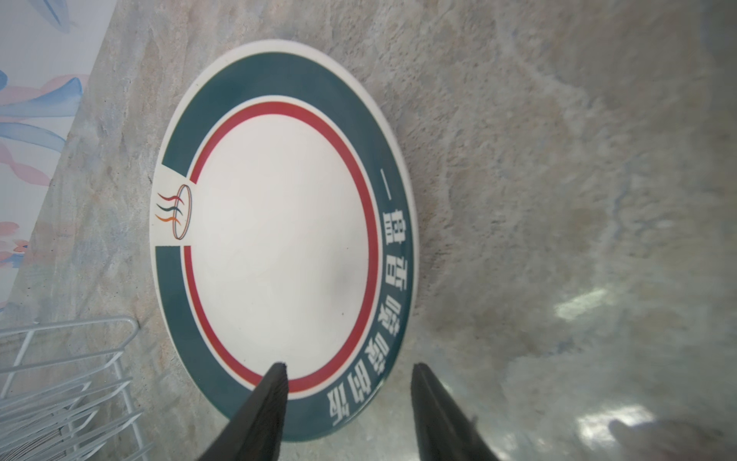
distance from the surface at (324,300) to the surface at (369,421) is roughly 6.1 cm
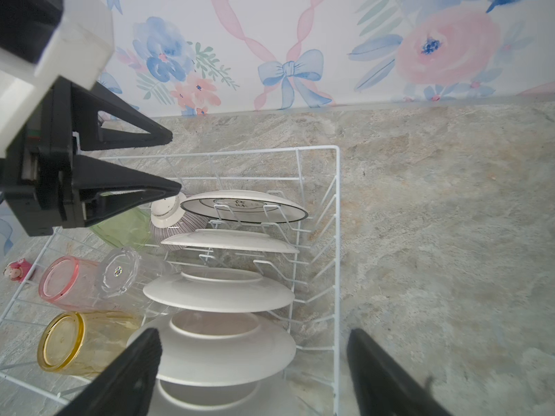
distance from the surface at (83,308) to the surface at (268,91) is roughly 53.4 cm
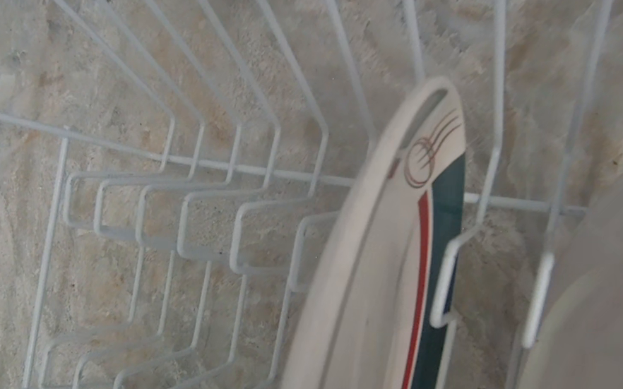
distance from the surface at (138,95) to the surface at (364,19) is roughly 15.8 cm
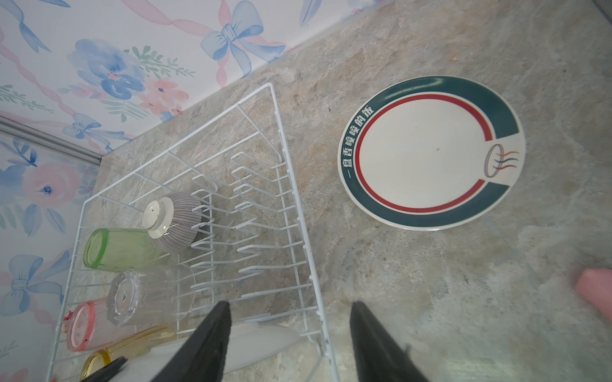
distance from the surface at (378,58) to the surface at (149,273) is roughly 47.5 cm
